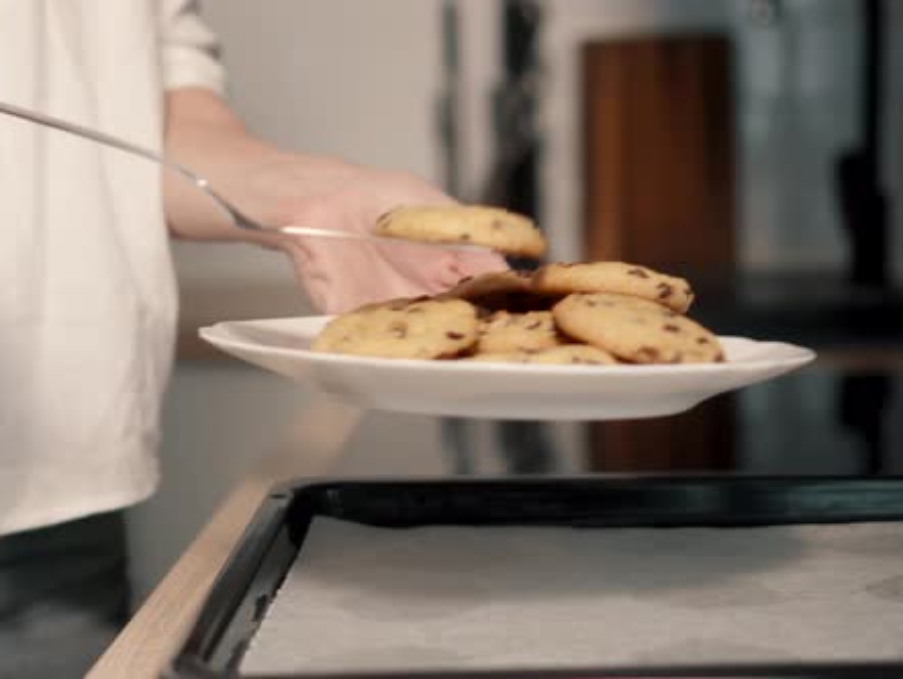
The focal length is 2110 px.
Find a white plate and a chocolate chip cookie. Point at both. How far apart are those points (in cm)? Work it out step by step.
White plate: pixel (499, 379), depth ≈ 82.1 cm
Chocolate chip cookie: pixel (466, 228), depth ≈ 95.7 cm
Gap across the image ≈ 6.7 cm
Depth gap = 95.7 - 82.1 = 13.6 cm
Straight-line distance = sqrt(gap across the image^2 + depth gap^2) = sqrt(6.7^2 + 13.6^2) = 15.2 cm
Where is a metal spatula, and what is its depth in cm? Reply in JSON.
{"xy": [150, 156], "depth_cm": 94.9}
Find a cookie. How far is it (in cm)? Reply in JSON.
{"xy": [636, 330], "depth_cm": 87.3}
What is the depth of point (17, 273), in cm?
122.7
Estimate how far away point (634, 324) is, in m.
0.88
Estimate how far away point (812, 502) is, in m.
0.93
